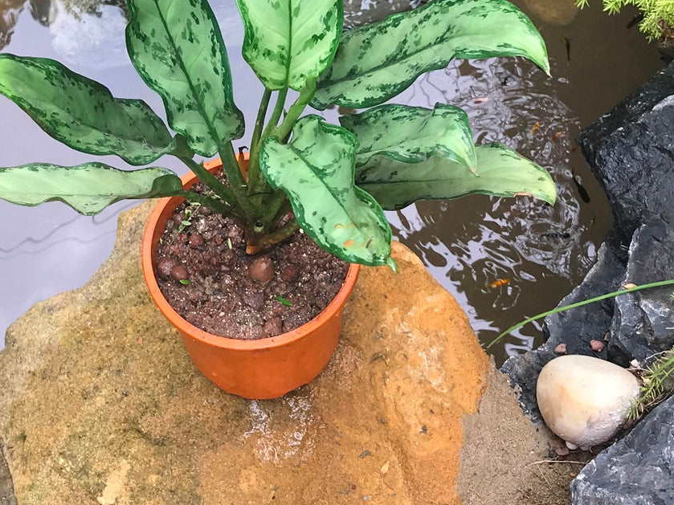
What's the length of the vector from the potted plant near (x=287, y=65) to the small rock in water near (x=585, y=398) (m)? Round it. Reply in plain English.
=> The straight-line distance between the potted plant near (x=287, y=65) and the small rock in water near (x=585, y=398) is 0.39 m.
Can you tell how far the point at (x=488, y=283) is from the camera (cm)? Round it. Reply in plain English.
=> In camera coordinates, the point at (x=488, y=283) has a depth of 107 cm.
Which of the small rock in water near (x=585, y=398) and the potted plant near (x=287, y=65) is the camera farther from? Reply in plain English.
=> Of the small rock in water near (x=585, y=398) and the potted plant near (x=287, y=65), the one farther from the camera is the small rock in water.
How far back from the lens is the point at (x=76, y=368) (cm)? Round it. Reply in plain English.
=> The estimated depth of the point at (x=76, y=368) from the camera is 102 cm.
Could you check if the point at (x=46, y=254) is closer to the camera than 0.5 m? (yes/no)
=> No
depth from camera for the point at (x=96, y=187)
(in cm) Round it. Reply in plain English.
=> The point at (x=96, y=187) lies at roughly 75 cm from the camera.
